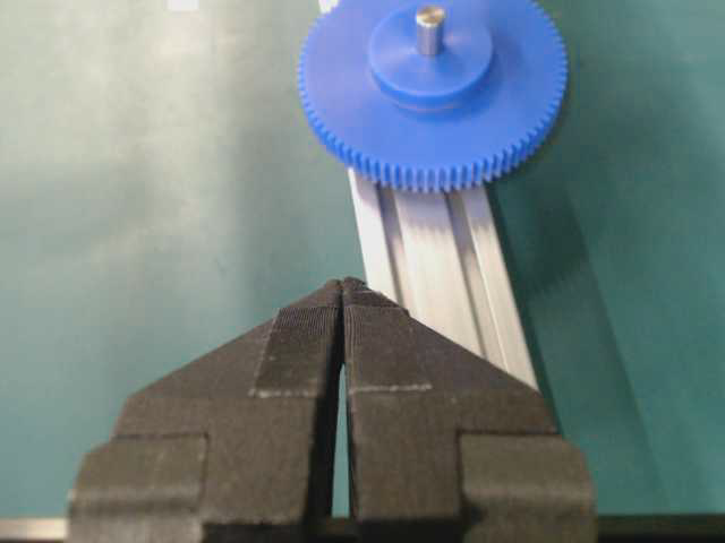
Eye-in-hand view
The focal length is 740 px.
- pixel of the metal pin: 428,29
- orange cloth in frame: No.
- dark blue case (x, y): No dark blue case in this image.
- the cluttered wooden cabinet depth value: Not in frame.
